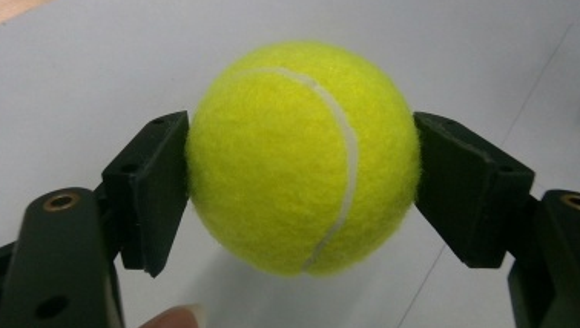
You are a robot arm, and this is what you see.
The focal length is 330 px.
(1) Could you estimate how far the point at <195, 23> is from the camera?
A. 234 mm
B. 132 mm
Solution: A
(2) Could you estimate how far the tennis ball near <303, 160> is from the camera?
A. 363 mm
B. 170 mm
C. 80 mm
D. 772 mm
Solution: C
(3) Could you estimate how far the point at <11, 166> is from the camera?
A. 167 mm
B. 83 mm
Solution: A
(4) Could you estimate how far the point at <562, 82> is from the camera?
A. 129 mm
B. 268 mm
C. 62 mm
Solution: B
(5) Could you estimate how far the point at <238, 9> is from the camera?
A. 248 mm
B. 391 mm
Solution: A
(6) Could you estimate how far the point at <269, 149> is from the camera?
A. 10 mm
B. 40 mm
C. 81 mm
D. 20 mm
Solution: C
